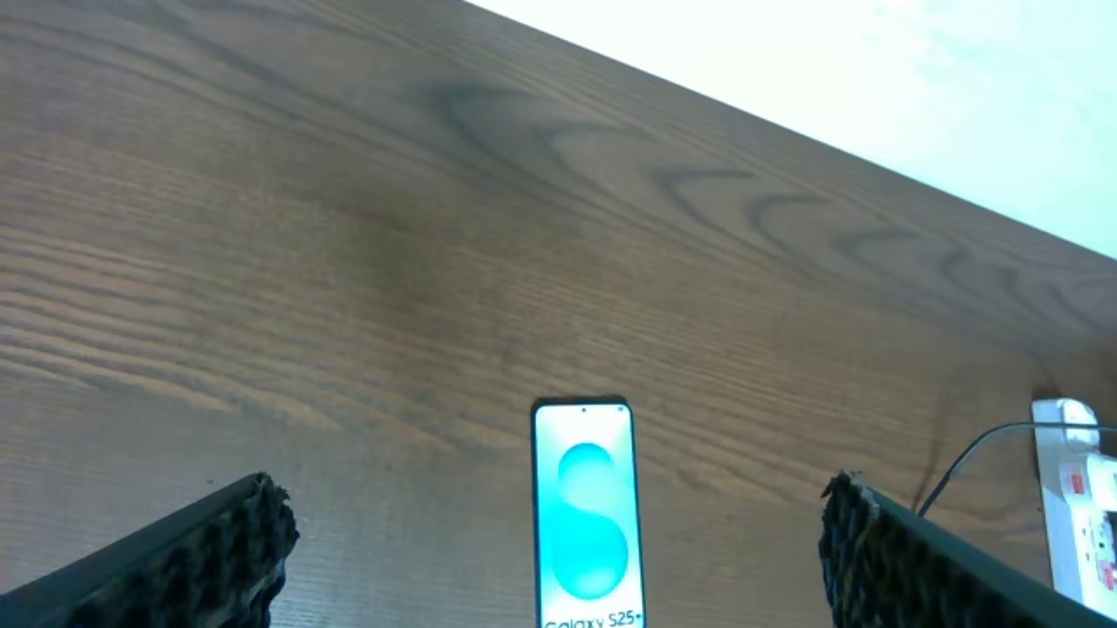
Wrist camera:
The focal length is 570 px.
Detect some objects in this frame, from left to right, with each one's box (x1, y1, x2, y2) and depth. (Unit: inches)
- smartphone: [531, 398, 646, 628]; 14.9 in
- white power strip: [1031, 398, 1117, 619]; 20.3 in

